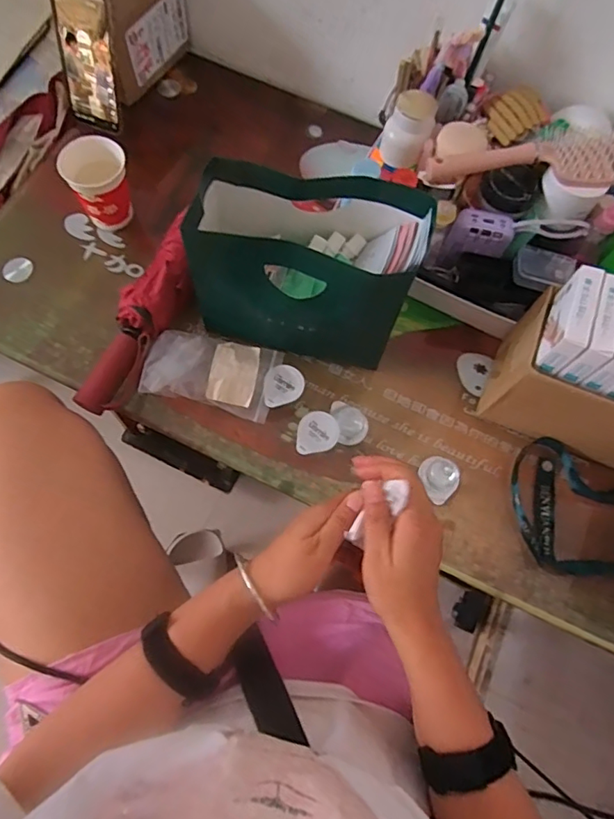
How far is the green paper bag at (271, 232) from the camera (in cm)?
53.9
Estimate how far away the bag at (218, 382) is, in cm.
57.6
